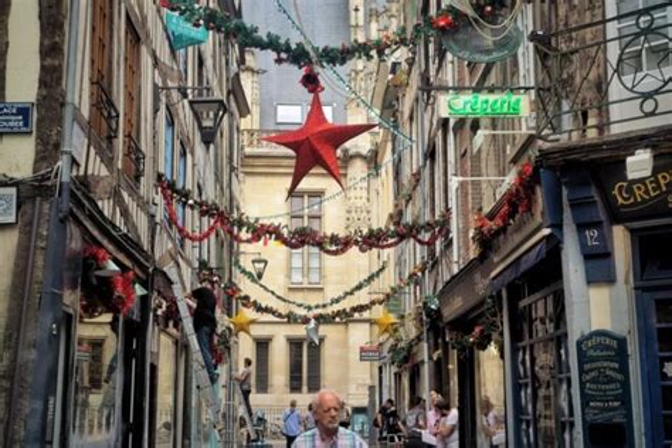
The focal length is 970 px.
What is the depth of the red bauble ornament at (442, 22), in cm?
1041.4
